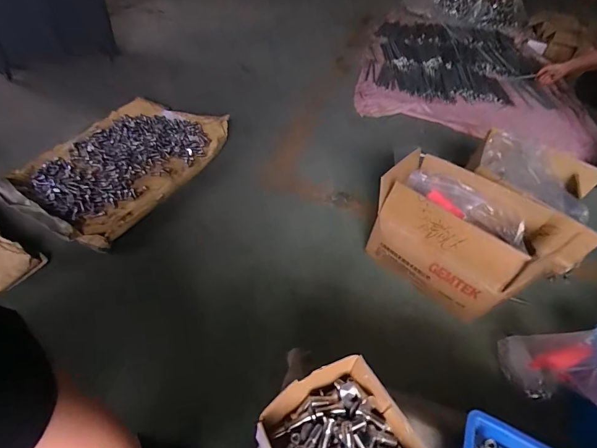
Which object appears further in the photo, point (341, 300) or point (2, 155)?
point (2, 155)

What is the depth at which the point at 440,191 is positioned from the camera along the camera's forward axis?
3.128 ft

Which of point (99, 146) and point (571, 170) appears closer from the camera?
point (571, 170)

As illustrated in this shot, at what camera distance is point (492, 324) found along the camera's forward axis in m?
0.932

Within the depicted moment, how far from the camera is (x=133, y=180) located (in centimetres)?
119.1

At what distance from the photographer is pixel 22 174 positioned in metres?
1.128

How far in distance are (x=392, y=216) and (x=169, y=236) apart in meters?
0.669

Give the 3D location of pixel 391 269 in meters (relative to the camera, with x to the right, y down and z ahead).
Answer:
(0.264, 0.128, 0.991)

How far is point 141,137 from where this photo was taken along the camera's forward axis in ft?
4.483

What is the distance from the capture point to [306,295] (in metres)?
1.050

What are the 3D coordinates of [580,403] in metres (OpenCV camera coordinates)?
(0.600, 0.383, 0.754)

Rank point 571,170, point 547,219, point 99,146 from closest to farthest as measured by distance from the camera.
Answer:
point 547,219 → point 571,170 → point 99,146

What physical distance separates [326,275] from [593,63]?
170.6 cm

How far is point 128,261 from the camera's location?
0.998m

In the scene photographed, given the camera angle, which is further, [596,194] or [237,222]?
[596,194]

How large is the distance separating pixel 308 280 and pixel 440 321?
1.253 feet

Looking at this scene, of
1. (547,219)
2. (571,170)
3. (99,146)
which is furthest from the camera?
(99,146)

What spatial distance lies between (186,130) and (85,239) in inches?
26.48

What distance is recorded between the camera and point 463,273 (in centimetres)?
84.5

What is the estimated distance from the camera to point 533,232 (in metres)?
0.944

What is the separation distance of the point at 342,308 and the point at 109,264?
2.236ft

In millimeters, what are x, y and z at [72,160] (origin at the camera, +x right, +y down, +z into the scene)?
(-834, -235, 1255)

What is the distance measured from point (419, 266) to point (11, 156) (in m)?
1.685
